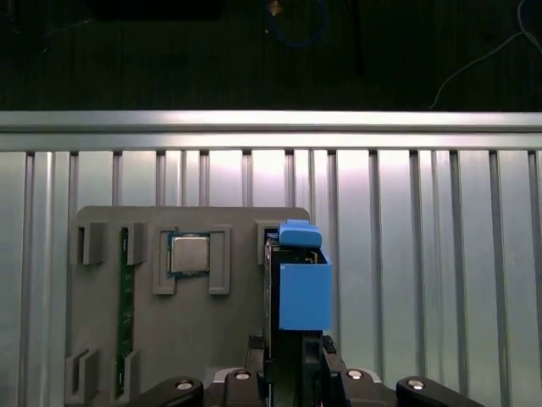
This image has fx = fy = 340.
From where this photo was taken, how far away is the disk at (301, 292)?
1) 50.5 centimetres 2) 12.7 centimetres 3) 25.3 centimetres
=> 2)
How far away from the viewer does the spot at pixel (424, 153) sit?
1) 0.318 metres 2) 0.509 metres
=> 1)
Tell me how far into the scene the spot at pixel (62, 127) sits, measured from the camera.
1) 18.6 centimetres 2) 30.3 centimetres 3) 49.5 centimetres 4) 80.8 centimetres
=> 2)
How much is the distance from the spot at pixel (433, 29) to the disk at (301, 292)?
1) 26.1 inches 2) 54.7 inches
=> 2)
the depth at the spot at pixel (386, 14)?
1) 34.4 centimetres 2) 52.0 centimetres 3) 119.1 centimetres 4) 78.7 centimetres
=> 3)
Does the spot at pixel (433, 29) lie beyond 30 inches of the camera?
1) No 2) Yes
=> 2)
